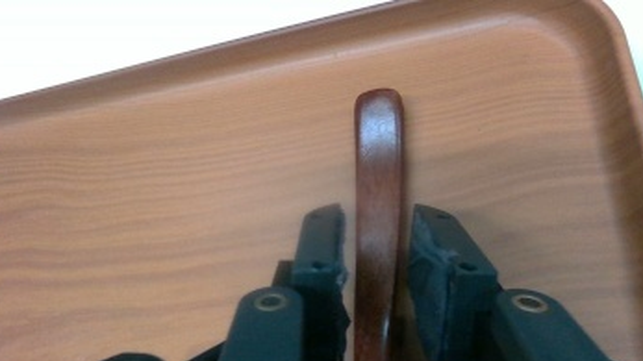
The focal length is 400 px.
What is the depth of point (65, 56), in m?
0.228
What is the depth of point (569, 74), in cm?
12.1
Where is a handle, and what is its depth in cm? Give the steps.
Location: (377, 147)
Edge pixels: (356, 266), (397, 266)
Size in the image = 397 − 356 = 41 px
Actual size ≈ 1.2 cm
Distance from the camera = focal length × actual size / size in the image = 400 × 1.2 / 41 = 11.7 cm
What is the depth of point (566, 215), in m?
0.106
